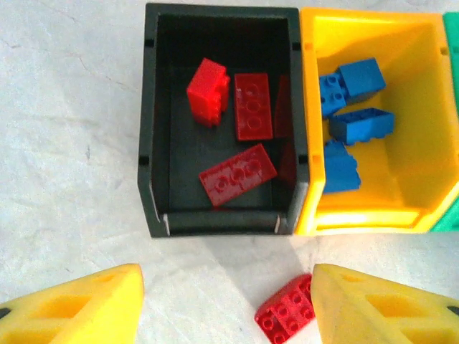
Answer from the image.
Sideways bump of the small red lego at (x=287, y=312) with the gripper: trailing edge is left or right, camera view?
Left.
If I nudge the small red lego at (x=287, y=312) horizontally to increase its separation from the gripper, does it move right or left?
Right.
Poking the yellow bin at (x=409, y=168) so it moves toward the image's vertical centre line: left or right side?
Right.
